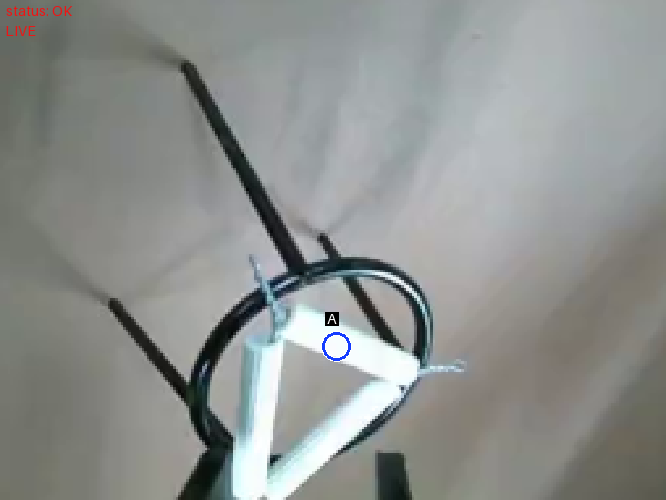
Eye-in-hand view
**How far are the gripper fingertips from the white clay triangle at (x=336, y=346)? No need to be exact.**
~4 cm.

